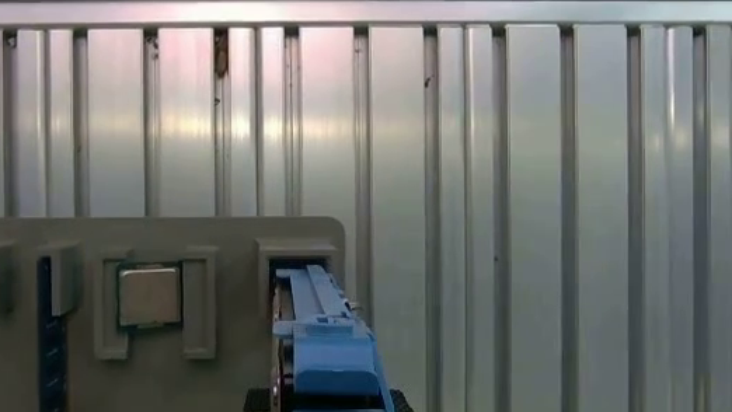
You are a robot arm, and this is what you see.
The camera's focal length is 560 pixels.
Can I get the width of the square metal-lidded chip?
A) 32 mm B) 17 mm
A) 32 mm
